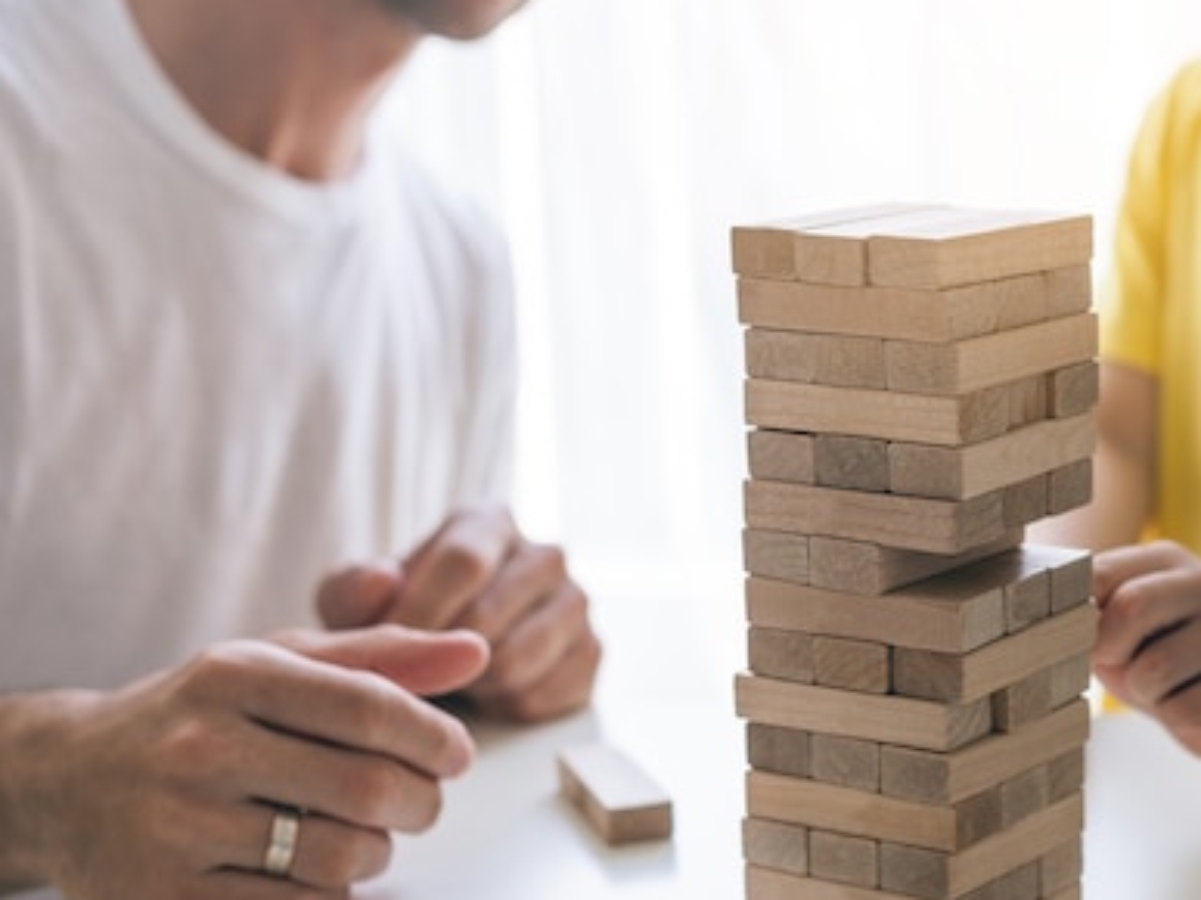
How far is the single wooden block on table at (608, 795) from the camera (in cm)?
114.7
